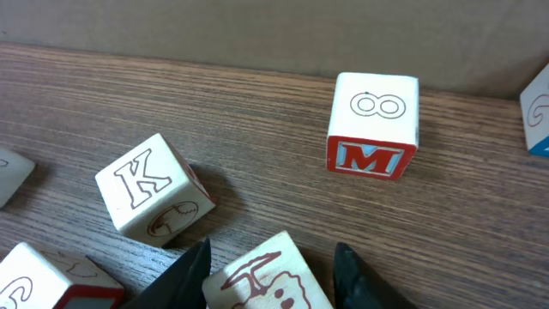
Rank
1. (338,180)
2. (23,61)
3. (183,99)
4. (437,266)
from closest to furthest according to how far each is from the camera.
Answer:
1. (437,266)
2. (338,180)
3. (183,99)
4. (23,61)

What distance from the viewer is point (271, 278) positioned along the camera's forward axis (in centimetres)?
8.1

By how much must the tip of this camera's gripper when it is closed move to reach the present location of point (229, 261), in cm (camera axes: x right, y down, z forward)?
(-1.7, 0.9, 1.8)

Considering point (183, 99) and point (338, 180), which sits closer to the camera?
point (338, 180)

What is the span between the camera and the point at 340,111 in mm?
102

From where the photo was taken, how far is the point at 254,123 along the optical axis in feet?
0.47

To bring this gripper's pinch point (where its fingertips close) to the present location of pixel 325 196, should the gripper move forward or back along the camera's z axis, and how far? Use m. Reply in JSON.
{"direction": "forward", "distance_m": 0.025}

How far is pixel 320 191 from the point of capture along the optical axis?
121 millimetres

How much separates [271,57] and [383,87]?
0.238 ft

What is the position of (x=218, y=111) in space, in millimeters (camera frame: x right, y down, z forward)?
(-29, -23, 152)

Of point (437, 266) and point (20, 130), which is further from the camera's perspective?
point (20, 130)

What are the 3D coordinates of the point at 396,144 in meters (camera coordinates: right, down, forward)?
(0.042, -0.003, 0.094)

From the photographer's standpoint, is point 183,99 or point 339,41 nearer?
point 339,41

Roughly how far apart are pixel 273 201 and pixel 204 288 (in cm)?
4.9

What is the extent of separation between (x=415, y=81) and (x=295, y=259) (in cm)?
7.7

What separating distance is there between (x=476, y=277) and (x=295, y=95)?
0.355ft

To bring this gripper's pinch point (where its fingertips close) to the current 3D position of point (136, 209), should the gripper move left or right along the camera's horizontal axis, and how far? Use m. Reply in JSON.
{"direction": "left", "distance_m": 0.047}

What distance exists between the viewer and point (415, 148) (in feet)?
0.30

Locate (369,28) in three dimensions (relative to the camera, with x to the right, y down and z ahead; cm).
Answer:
(4.3, -5.6, 12.3)

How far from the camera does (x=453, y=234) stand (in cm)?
10.4

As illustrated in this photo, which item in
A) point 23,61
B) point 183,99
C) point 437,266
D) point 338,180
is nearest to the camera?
point 437,266

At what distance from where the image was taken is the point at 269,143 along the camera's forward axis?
0.14 metres

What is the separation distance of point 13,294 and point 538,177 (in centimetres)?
19.2

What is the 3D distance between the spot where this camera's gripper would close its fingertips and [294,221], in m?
0.03

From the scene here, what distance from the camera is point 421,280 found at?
0.323 ft

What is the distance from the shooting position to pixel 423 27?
0.379 feet
